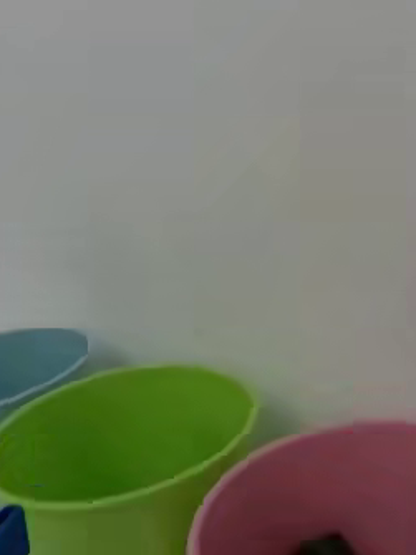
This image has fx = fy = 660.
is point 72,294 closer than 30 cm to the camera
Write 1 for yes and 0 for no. 0
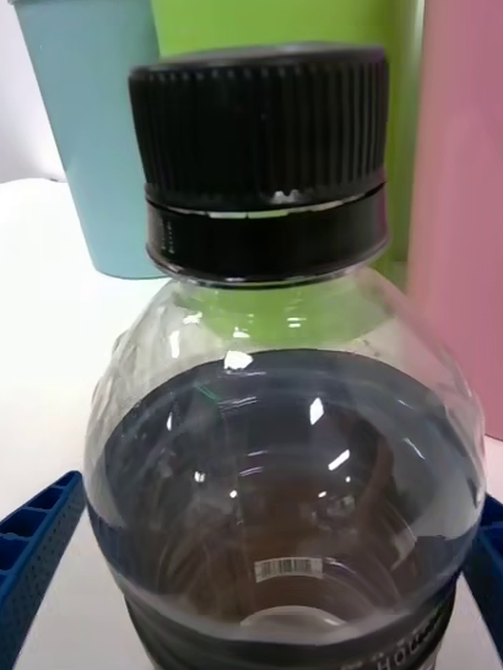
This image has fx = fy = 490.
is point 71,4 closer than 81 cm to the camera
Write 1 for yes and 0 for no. 1
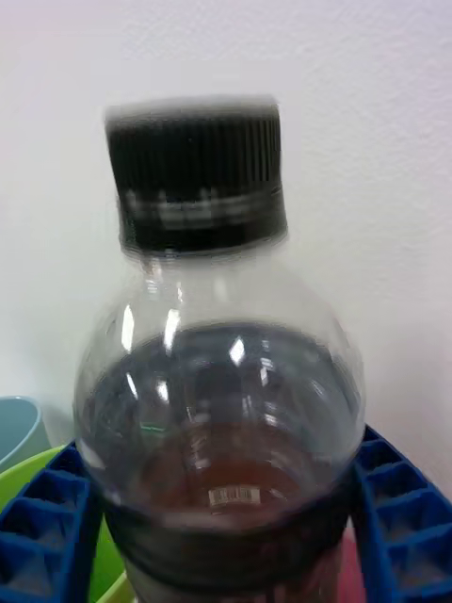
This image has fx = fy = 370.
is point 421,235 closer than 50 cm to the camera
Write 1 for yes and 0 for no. 1
